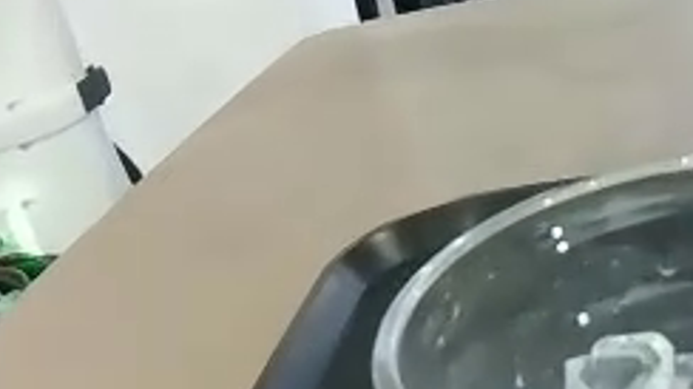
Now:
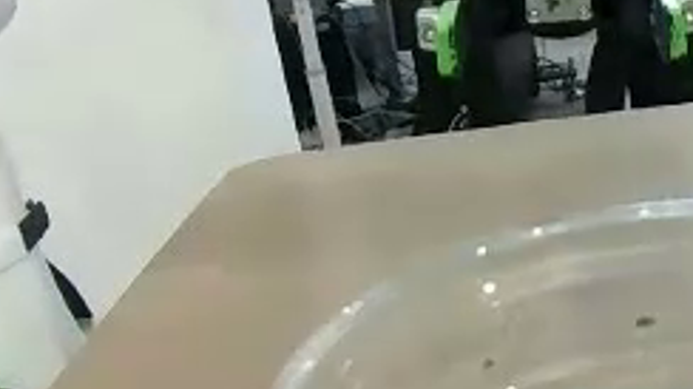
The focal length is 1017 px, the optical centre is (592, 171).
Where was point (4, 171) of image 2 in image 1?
[62, 31]
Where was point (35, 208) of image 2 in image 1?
[95, 73]
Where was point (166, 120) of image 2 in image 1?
[237, 59]
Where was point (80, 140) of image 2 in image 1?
[151, 84]
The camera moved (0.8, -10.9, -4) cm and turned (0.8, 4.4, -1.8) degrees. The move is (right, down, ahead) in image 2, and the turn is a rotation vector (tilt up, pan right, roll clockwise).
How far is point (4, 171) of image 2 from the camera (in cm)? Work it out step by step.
In image 1: (62, 31)
Lens distortion: too large to triangulate
Estimated depth ≈ 69.8 cm
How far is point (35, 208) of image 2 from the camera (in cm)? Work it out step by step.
In image 1: (95, 73)
Lens distortion: too large to triangulate
Estimated depth ≈ 73.4 cm
